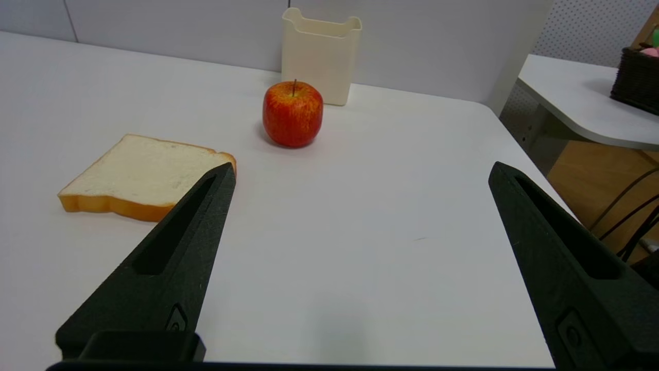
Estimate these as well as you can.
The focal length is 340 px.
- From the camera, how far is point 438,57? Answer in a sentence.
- It's roughly 0.615 m from the lens.
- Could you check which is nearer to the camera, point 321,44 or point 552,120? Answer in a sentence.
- The nearer one is point 321,44.
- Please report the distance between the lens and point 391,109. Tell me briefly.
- 0.573 m from the camera.
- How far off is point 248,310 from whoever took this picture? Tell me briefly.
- Depth: 0.247 m.
